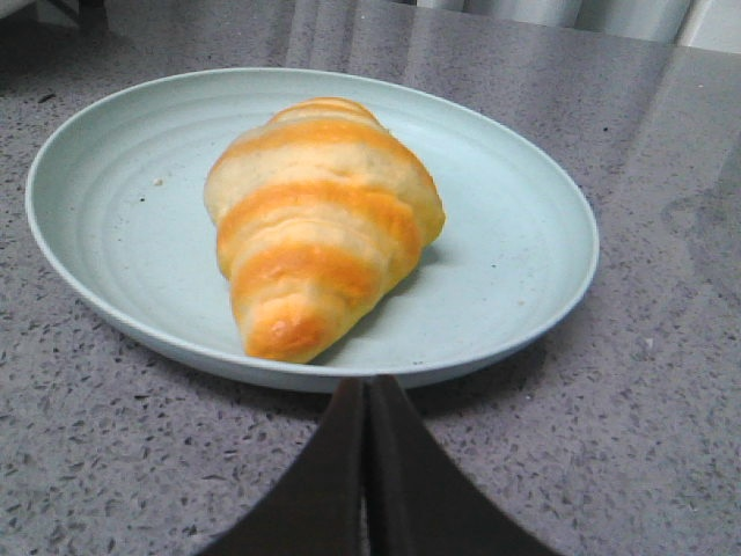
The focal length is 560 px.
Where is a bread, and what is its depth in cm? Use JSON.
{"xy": [316, 220], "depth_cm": 16.9}
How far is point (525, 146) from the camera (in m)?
0.260
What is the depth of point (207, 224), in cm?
22.1
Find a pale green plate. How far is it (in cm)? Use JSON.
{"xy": [508, 291], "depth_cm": 21.1}
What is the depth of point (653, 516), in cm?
15.3
